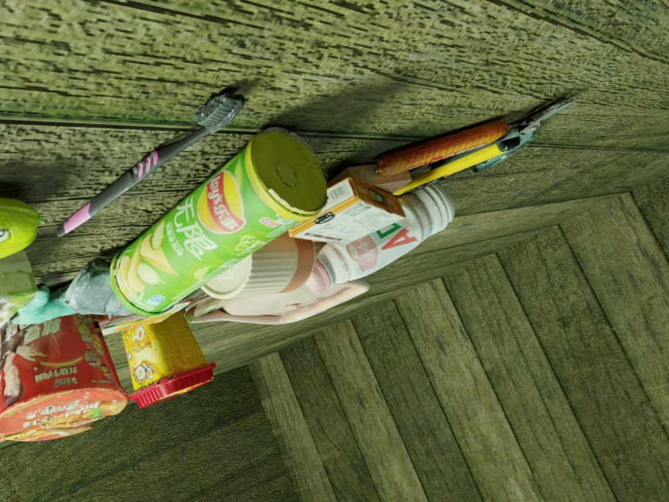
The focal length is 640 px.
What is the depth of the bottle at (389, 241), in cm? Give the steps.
Edges: (305, 286), (449, 195)
Actual span across the view ≈ 20.2 cm
Span in the image = √((449 - 305)² + (286 - 195)²) = 170 px
Depth = focal length × actual span / span in the image = 640 × 20.2 / 170 = 76.0 cm
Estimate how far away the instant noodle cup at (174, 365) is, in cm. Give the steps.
Edges: (129, 396), (215, 365)
Actual span across the view ≈ 14.0 cm
Span in the image = √((215 - 129)² + (396 - 365)²) = 91 px
Depth = focal length × actual span / span in the image = 640 × 14.0 / 91 = 98.5 cm
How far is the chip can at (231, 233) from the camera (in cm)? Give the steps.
Edges: (111, 287), (315, 156)
Actual span across the view ≈ 19.7 cm
Span in the image = √((315 - 111)² + (287 - 156)²) = 242 px
Depth = focal length × actual span / span in the image = 640 × 19.7 / 242 = 52.1 cm
